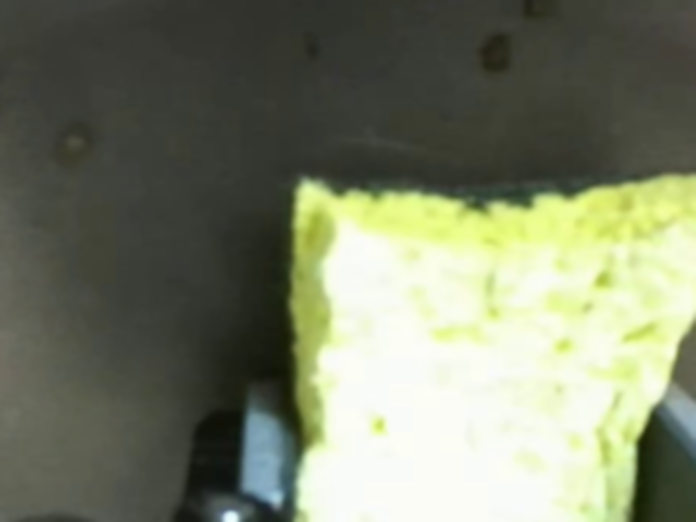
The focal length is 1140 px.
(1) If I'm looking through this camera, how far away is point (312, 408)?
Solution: about 14.1 centimetres
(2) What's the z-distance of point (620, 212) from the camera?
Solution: about 14.3 centimetres
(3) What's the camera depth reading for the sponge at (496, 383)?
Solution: about 14.2 centimetres
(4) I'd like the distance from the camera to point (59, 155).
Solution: about 14.8 centimetres
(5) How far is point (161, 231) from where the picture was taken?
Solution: about 15.4 centimetres
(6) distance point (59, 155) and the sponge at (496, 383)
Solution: about 6.4 centimetres
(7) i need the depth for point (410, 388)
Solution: about 14.0 centimetres
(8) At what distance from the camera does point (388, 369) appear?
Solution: about 13.9 centimetres
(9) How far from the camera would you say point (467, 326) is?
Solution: about 13.9 centimetres
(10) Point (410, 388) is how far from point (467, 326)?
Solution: about 1.0 centimetres
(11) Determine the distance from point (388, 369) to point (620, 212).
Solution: about 3.4 centimetres
